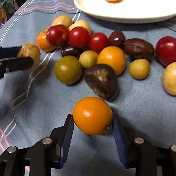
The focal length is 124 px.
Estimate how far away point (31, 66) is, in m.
0.151
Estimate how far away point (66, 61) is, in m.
0.160
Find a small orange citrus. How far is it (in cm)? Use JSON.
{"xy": [92, 115], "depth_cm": 10.4}
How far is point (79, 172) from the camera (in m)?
0.124
